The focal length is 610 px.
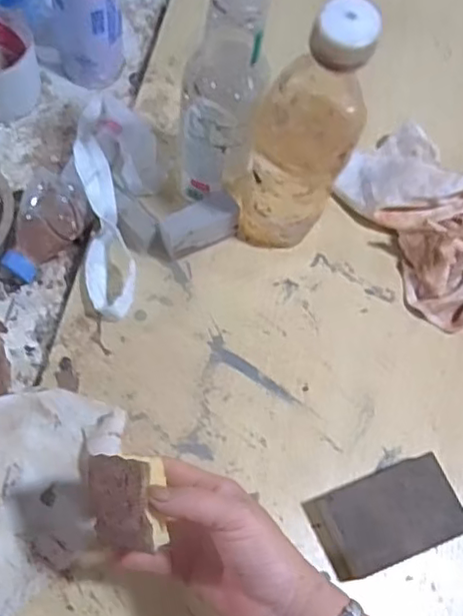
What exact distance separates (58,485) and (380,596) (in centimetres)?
27.3

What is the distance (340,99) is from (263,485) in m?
0.285

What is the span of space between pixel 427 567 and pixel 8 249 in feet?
1.480

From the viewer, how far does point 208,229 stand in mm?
568

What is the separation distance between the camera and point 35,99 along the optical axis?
2.195 feet

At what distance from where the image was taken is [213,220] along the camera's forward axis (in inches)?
22.41

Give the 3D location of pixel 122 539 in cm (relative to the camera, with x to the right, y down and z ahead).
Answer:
(-6.8, 14.5, 35.6)

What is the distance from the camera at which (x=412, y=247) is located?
597 millimetres

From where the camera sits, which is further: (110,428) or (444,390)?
(444,390)

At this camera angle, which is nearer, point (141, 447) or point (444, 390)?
point (141, 447)

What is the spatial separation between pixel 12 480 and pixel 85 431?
73 millimetres

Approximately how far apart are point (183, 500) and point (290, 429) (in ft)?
0.605

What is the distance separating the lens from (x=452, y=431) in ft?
1.772

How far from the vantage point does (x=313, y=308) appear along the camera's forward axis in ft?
1.889

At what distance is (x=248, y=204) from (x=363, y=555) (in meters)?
0.311

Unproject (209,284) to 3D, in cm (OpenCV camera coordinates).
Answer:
(-2.3, -1.6, 57.4)

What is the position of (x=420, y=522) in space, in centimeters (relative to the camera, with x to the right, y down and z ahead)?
(14.4, 16.7, 46.6)

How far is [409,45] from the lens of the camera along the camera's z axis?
29.76 inches

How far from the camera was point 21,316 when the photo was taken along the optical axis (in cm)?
55.2

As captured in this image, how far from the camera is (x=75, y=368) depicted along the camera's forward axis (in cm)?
51.8

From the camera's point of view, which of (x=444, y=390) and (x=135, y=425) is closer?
(x=135, y=425)
